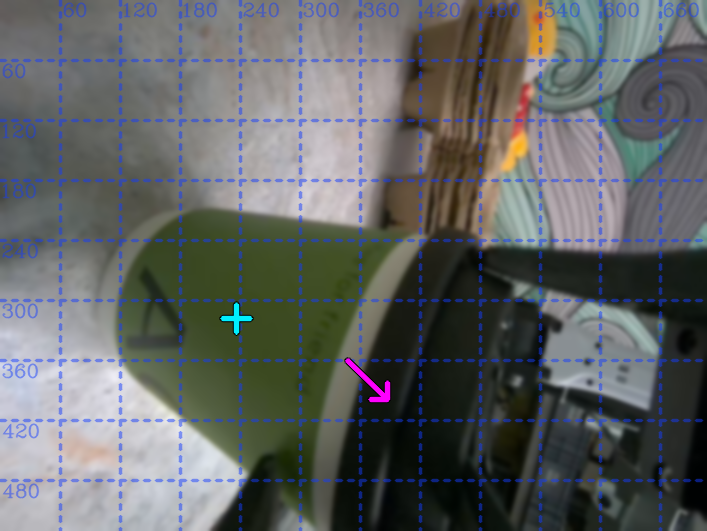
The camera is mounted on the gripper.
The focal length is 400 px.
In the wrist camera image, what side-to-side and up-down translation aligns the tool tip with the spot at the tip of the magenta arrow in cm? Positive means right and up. 0.7, 2.7
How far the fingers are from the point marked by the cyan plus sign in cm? 4.4
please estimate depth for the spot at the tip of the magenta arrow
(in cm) 7.8
